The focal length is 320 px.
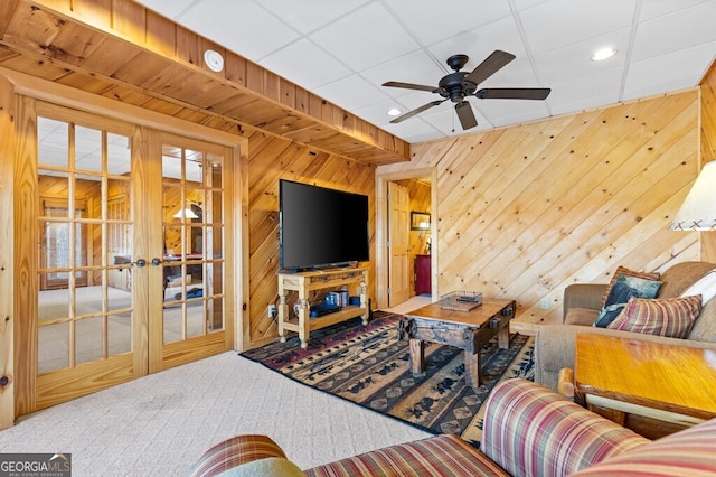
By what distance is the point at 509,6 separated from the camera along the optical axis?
197 cm

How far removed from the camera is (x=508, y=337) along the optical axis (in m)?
3.23

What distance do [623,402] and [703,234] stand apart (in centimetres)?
324

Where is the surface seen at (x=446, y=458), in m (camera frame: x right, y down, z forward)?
(0.27, 0.67, 0.99)

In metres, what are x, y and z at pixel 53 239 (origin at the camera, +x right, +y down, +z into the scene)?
(-2.15, 0.00, 2.29)

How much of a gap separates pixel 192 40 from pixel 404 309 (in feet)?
14.0

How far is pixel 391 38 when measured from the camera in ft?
7.50

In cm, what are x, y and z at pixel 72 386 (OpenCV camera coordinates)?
(-203, 105, 229)

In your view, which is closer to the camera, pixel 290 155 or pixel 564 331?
pixel 564 331

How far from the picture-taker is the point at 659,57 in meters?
2.58

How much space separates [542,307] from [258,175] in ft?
11.8

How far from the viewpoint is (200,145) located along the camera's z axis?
3.10 m

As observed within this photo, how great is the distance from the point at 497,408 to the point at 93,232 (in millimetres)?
2930

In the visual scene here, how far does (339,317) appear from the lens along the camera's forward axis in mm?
3775

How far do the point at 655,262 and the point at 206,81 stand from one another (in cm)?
448

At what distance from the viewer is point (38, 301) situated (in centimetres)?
218

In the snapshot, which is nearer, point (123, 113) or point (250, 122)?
point (123, 113)

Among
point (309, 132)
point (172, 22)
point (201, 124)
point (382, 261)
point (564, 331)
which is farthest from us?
point (382, 261)

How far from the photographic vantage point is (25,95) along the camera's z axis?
2121 mm

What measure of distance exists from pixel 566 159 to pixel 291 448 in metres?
3.94

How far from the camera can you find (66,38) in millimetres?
1903

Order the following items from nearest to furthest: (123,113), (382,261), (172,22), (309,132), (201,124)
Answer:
(172,22) → (123,113) → (201,124) → (309,132) → (382,261)

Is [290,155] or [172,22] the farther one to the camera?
[290,155]
